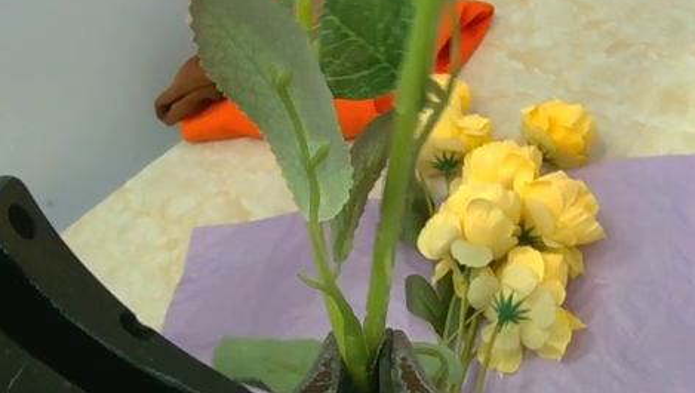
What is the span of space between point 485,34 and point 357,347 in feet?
1.515

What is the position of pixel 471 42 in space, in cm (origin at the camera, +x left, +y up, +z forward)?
(-10.3, 12.6, 53.5)

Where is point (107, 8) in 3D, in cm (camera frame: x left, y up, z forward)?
(20.5, 16.0, 57.9)

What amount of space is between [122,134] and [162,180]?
0.283 feet

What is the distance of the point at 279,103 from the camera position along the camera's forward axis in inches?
3.95

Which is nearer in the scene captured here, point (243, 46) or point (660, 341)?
point (243, 46)

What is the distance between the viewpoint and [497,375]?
1.106 ft

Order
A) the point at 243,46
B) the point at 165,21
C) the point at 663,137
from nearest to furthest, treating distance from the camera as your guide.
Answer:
the point at 243,46, the point at 663,137, the point at 165,21

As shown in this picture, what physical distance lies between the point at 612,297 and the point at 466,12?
11.42 inches

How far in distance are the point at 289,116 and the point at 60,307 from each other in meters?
0.069

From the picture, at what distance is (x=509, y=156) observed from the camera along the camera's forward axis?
1.224 ft

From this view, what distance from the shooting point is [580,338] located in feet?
1.085

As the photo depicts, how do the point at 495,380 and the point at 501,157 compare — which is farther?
the point at 501,157

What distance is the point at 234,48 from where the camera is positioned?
0.096m

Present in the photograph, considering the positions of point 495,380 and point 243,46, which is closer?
point 243,46

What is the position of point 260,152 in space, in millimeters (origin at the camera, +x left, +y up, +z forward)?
(72, 36, 552)

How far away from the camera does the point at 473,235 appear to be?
1.109 ft

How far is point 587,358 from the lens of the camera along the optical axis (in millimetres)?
323

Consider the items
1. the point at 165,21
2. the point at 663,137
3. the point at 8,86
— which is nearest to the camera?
the point at 663,137

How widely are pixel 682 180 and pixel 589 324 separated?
4.42 inches

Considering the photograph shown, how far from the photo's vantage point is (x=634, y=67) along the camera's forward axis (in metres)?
0.455

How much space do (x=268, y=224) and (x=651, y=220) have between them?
26.6 centimetres

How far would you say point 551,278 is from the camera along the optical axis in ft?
1.071
